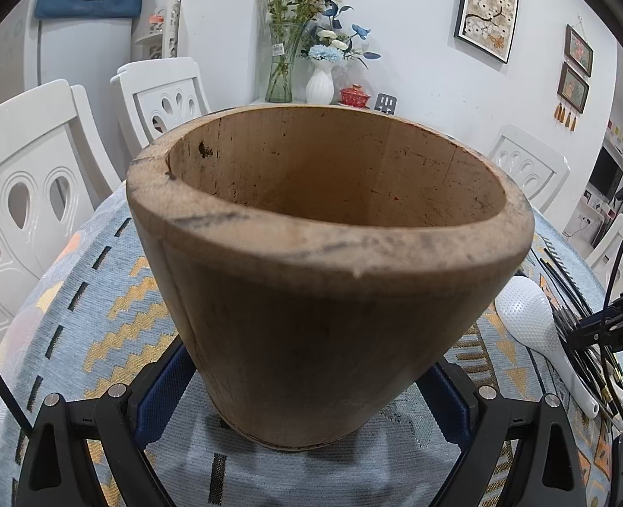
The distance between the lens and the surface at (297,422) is 2.5 inches.
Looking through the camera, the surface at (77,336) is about 4.5 inches away.
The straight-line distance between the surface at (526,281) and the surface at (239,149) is 10.0 inches.
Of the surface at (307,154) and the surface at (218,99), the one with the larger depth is the surface at (218,99).
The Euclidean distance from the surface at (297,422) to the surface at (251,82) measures 35.4 inches.
